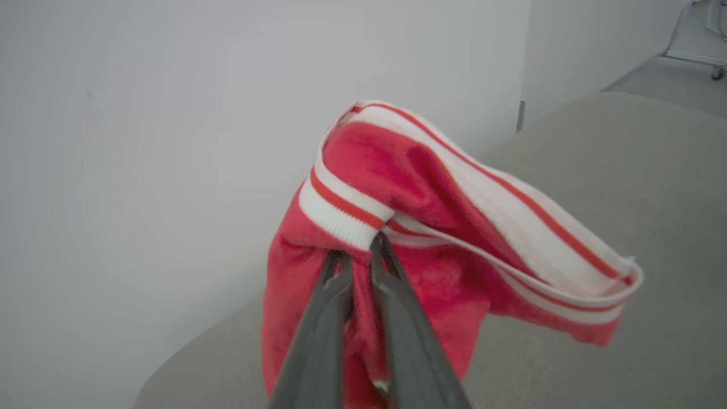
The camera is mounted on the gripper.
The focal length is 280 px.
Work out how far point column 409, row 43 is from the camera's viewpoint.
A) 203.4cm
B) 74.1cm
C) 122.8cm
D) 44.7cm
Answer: D
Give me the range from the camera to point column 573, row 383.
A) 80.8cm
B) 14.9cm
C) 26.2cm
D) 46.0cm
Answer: C
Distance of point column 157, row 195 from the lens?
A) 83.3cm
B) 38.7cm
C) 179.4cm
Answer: B
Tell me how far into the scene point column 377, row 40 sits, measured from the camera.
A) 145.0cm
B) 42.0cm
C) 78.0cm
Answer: B
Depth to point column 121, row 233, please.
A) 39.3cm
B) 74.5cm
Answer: A
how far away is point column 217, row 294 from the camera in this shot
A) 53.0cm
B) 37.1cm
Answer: A
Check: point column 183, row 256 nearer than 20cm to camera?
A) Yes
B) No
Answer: B
